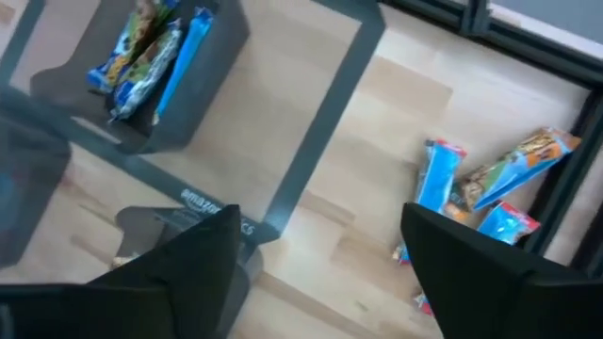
Of the surface at [308, 217] and the surface at [236, 277], which lies nearer to the camera?
Answer: Of the surface at [308, 217] and the surface at [236, 277], the one in front from the camera's view is the surface at [236, 277].
distance camera the surface at [546, 128]
Answer: As far as I can tell, the surface at [546, 128] is 29.4cm from the camera.
Work out how far the surface at [299, 162] is from the surface at [546, 128].
Answer: A string stretched from the surface at [299, 162] to the surface at [546, 128] would measure 24.5cm.
How far away does the surface at [588, 199] sit from the point where this was shot?
Answer: Looking through the camera, the surface at [588, 199] is about 29.1cm away.
Please determine how far apart the surface at [550, 233] and the surface at [484, 217] are.
Answer: The real-world distance between the surface at [550, 233] and the surface at [484, 217] is approximately 5.4cm.
How much distance separates the camera from the surface at [484, 217]?
Answer: The estimated depth of the surface at [484, 217] from the camera is 30.0cm.
Camera distance of the surface at [550, 233]?
Answer: The surface at [550, 233] appears at a camera distance of 28.0cm.
Less than 60cm from the camera: is that where the surface at [299, 162] is?
Answer: yes
